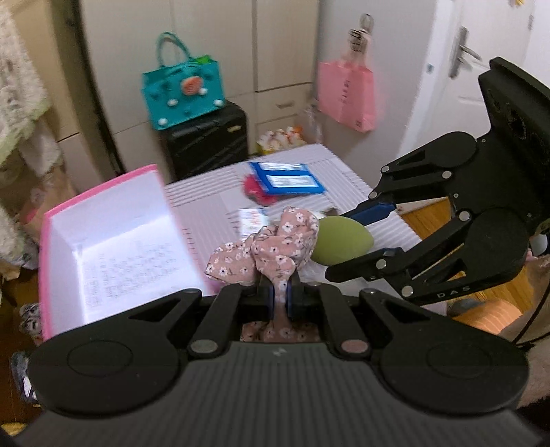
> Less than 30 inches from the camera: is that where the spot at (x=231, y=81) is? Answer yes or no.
no
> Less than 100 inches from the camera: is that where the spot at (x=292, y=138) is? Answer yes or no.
yes
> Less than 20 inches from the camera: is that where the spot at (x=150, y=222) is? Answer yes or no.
yes
